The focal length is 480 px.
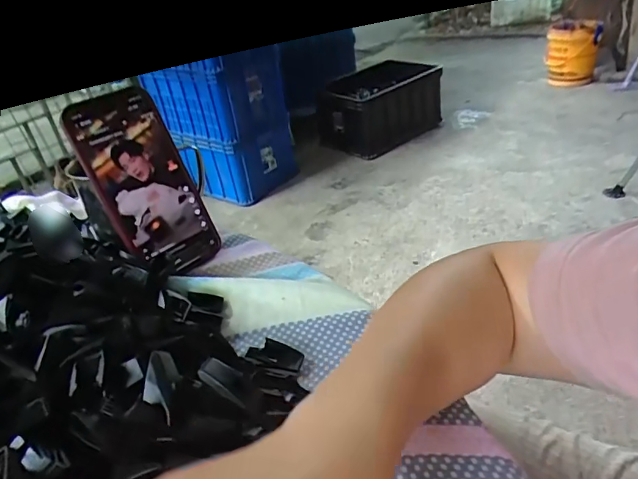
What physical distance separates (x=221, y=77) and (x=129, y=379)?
2.08m

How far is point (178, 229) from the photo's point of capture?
1.413 ft

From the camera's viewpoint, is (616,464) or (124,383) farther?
(616,464)

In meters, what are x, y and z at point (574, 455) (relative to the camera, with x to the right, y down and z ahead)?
(0.231, 0.195, 0.436)

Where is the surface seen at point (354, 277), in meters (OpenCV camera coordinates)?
(0.128, 0.139, 1.754)

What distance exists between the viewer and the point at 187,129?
8.471 ft

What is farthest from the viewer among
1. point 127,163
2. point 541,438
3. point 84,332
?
point 541,438

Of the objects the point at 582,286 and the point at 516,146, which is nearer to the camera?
the point at 582,286

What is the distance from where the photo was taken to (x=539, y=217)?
196.1 centimetres

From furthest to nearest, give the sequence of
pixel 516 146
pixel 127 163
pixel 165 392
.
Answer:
1. pixel 516 146
2. pixel 127 163
3. pixel 165 392

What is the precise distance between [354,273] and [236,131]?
1.06m

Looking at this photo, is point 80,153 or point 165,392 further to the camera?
point 80,153

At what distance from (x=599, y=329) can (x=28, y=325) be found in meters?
0.33

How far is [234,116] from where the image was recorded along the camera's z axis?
234.6cm

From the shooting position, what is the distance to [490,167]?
2438 millimetres

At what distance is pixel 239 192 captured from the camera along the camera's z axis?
243.1cm

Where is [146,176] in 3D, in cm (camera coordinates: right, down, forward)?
(-14.8, -5.4, 41.4)

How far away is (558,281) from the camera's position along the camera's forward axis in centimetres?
27.8

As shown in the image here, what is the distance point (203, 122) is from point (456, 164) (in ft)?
4.37

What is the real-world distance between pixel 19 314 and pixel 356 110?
2.53 metres

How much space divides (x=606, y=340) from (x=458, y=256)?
0.350 feet

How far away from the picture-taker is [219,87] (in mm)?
2204

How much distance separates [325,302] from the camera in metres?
0.36
